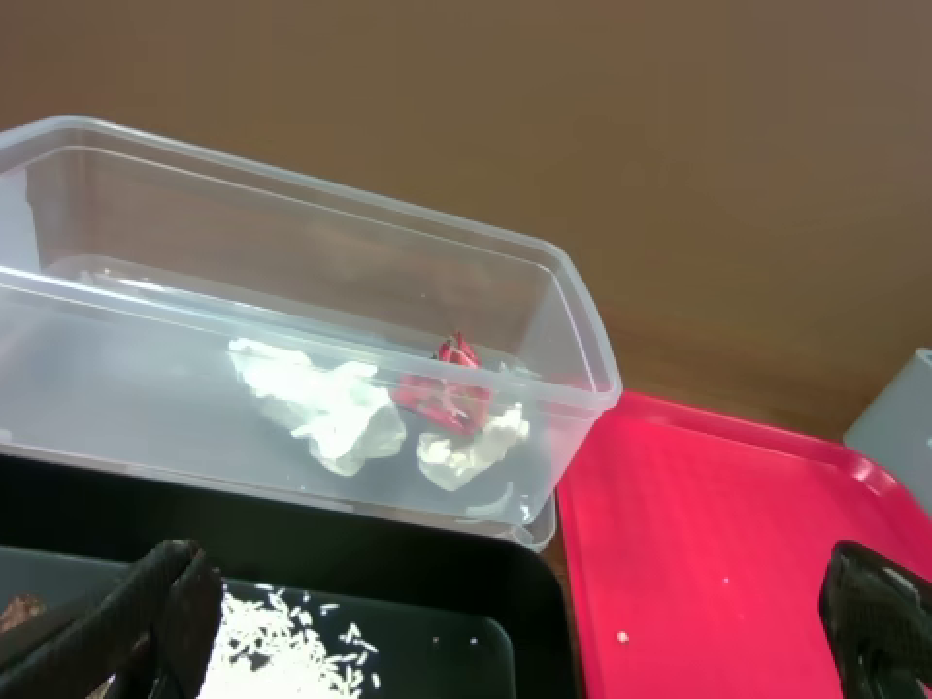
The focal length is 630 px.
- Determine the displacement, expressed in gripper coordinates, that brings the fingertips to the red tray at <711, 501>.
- Right by 12.6 cm, then down by 20.2 cm, then forward by 26.2 cm
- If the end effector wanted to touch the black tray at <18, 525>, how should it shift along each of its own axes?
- Left by 19.3 cm, then down by 9.3 cm, then forward by 11.4 cm
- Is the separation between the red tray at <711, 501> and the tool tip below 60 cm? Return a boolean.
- True
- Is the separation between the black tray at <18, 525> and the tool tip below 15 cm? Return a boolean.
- False
